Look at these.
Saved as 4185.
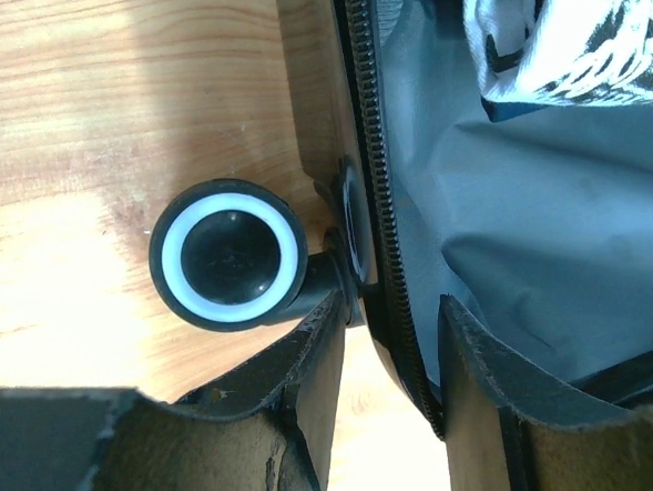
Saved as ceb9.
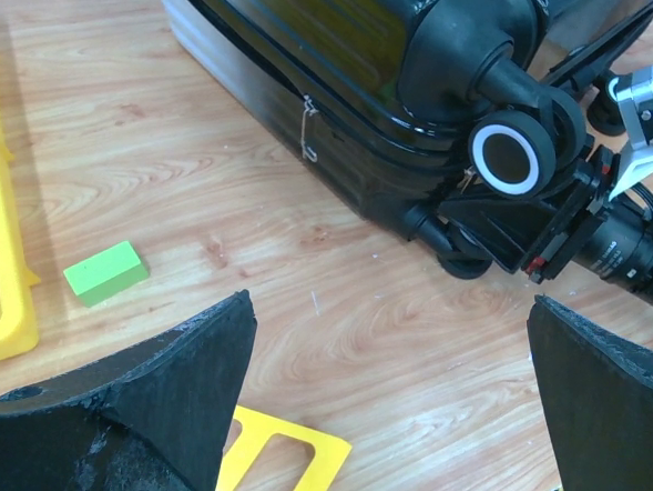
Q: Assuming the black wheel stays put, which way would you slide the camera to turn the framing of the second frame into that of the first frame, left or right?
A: right
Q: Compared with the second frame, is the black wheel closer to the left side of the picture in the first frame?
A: yes
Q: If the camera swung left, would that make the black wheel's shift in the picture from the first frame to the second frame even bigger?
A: yes
